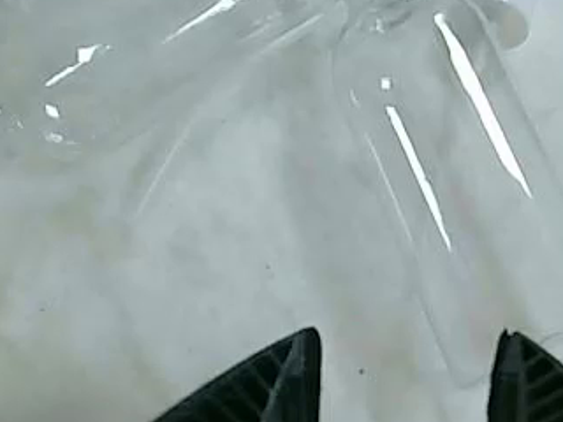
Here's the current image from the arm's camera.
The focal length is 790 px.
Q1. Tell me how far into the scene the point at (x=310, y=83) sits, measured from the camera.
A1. ~22.4 cm

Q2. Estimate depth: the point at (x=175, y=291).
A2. ~19.2 cm

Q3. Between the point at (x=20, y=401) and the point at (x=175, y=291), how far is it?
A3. ~4.0 cm

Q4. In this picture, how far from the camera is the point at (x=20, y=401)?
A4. ~17.8 cm

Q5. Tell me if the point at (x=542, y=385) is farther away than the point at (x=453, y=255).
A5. no

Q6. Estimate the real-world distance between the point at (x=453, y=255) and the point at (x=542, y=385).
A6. ~8.9 cm

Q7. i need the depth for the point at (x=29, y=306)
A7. ~18.8 cm

